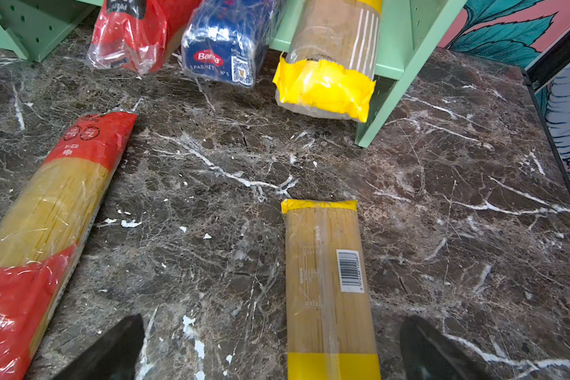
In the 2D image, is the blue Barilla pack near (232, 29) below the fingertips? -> No.
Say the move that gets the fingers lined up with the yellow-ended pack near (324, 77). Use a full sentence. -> Relative to where the gripper currently aims, the yellow-ended pack near (324, 77) lies 4.2 centimetres right and 6.5 centimetres up.
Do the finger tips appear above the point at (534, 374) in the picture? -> Yes.
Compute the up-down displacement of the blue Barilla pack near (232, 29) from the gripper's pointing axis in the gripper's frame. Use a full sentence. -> In the end effector frame, the vertical misalignment between the approach axis and the blue Barilla pack near (232, 29) is 9.6 centimetres up.
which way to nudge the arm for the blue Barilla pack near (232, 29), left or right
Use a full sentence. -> Compared with the jaws, the blue Barilla pack near (232, 29) is off to the left.
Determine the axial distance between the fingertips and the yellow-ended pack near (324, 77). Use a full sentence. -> Along the gripper's pointing direction, the yellow-ended pack near (324, 77) lies ahead of the fingertips by 14.4 centimetres.
